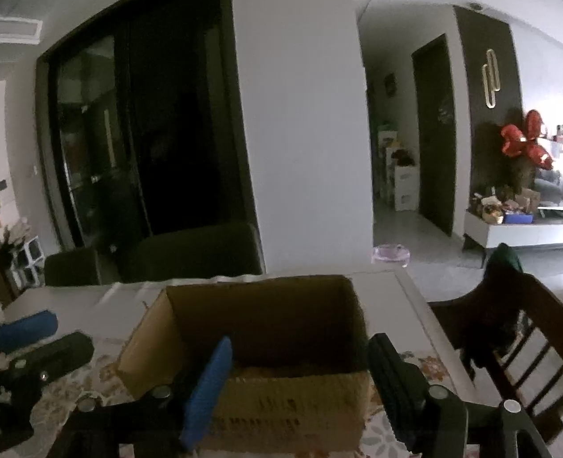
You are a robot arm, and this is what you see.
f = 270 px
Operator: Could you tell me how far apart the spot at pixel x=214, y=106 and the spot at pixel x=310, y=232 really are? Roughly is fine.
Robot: Just about 0.9 m.
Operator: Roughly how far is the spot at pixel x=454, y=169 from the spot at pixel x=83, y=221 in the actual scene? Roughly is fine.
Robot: Roughly 3.2 m.
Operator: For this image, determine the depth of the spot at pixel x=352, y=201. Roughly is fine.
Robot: About 1.4 m from the camera.
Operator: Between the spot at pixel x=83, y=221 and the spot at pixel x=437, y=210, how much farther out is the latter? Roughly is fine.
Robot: by 1.1 m
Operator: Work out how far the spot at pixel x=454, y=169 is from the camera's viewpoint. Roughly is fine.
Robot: 2.2 m or so.
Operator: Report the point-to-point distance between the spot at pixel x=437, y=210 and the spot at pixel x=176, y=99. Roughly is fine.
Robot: Just about 2.7 m.
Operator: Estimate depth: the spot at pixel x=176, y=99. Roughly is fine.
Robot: The depth is 1.4 m.
